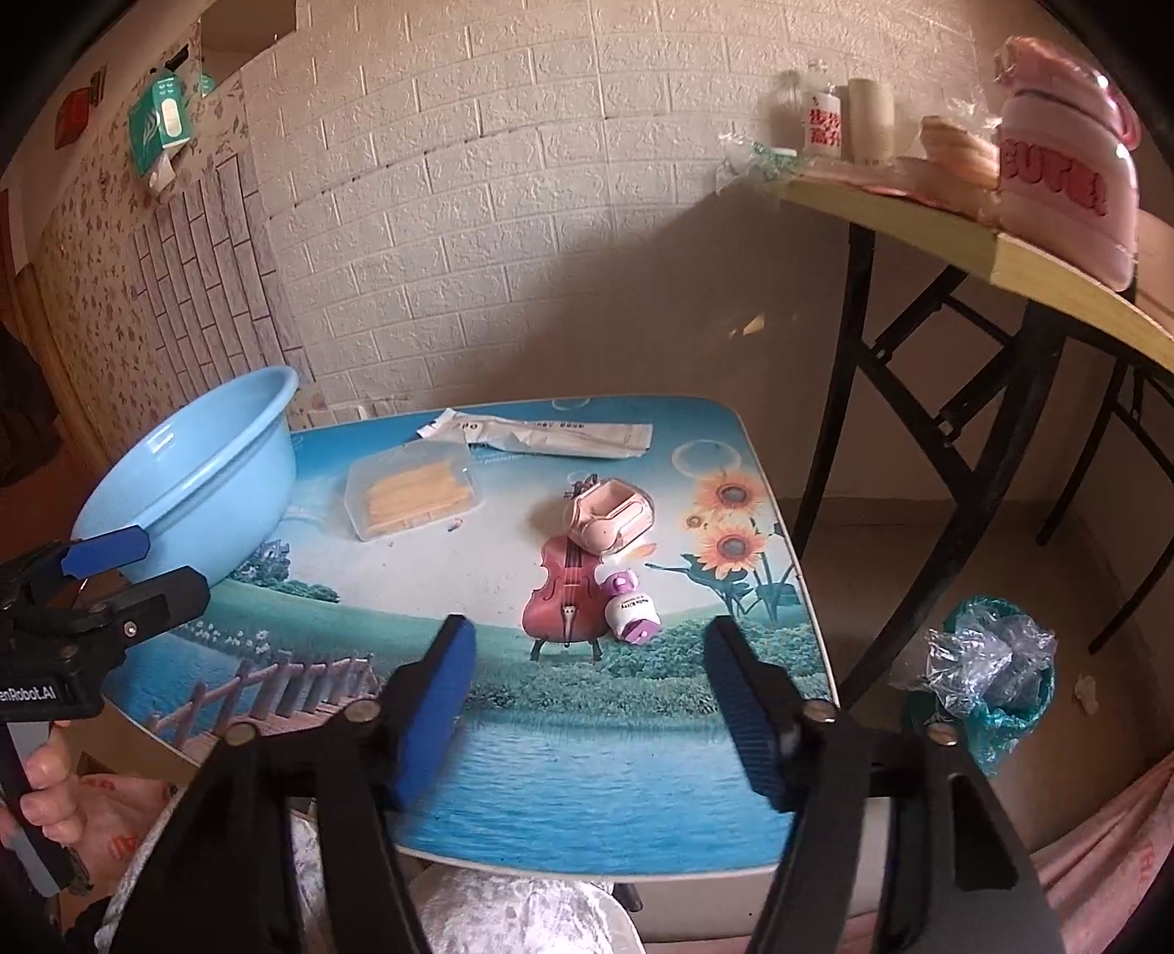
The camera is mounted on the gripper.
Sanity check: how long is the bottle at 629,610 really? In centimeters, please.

3.5 centimetres

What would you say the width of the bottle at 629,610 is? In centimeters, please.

2.2 centimetres

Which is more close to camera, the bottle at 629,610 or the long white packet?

the bottle

